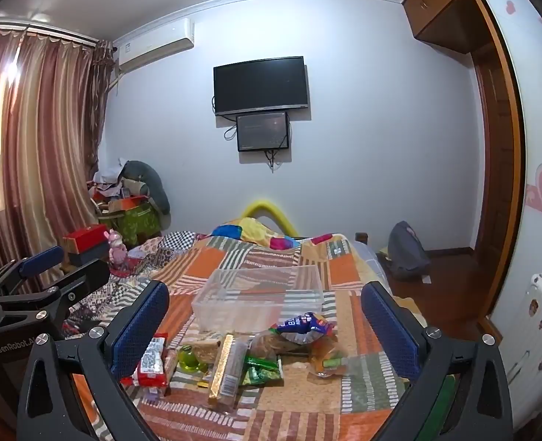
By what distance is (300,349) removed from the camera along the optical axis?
1.146 feet

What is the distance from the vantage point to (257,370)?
0.296 metres

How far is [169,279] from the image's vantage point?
2.520 ft

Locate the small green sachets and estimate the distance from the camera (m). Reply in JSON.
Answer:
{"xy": [262, 369], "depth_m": 0.295}

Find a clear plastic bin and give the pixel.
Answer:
(260, 297)

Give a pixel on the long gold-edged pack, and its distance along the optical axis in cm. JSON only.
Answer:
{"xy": [227, 367], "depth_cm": 27.0}

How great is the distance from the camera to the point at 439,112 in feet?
4.612

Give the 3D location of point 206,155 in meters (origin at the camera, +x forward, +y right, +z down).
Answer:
(1.801, -0.538, -0.543)

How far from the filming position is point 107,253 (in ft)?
3.629

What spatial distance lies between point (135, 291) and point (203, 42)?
79.95 inches

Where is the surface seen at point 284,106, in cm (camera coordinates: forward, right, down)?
(154.5, 10.4, -84.5)

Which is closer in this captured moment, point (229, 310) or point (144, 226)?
point (229, 310)

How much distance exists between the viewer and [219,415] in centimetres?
22.8

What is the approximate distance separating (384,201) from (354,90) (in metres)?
0.924

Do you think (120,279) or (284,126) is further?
(284,126)

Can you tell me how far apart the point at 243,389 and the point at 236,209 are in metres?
1.673

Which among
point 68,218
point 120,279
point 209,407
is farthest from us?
point 68,218

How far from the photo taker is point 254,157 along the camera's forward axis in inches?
69.30

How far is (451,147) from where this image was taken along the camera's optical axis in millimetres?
1467

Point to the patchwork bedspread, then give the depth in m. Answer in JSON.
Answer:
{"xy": [308, 393], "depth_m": 0.259}

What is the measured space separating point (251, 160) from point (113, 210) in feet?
3.950
